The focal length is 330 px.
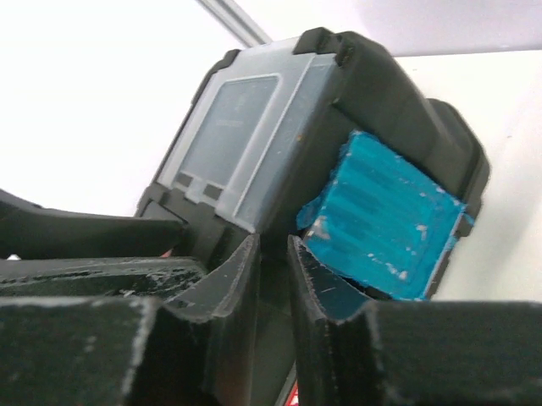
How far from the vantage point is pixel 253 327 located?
11.5cm

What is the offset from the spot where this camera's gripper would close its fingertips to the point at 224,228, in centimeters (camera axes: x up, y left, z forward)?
(0.2, 2.4, 1.3)

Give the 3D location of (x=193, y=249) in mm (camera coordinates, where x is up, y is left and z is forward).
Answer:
(-28, 46, 181)

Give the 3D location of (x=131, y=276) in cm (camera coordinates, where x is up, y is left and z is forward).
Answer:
(-3.3, 6.2, 13.9)

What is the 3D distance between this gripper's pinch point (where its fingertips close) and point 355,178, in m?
0.046

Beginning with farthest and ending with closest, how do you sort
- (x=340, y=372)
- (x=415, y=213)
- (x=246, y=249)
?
(x=415, y=213) > (x=246, y=249) > (x=340, y=372)

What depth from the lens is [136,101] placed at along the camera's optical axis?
514mm

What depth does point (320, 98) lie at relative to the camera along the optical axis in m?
0.147

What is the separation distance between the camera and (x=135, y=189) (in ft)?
1.804

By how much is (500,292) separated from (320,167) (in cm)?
19.8

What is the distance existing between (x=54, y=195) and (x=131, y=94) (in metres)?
0.192

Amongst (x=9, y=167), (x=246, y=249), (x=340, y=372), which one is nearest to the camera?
(x=340, y=372)

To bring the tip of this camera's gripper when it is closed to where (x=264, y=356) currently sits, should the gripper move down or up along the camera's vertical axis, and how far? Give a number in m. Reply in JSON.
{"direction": "down", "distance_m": 0.055}

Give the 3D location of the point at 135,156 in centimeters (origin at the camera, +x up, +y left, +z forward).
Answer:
(6.8, 23.0, 53.5)

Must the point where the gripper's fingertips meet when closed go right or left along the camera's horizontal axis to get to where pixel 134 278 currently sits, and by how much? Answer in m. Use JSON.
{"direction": "left", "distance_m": 0.059}

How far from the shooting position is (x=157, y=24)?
50.0cm

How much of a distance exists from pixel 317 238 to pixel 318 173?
2.9cm

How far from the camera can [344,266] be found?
15.5 centimetres

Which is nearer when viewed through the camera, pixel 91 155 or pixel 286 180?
pixel 286 180

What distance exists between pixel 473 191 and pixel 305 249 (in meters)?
0.125

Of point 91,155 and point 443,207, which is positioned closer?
point 443,207

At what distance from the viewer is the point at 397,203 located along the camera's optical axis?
6.43 inches

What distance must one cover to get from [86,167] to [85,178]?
0.017 metres

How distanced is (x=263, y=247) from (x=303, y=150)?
0.046 m

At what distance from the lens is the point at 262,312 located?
14.6 centimetres

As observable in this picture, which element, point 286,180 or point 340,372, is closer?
point 340,372

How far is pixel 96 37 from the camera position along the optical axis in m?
0.461
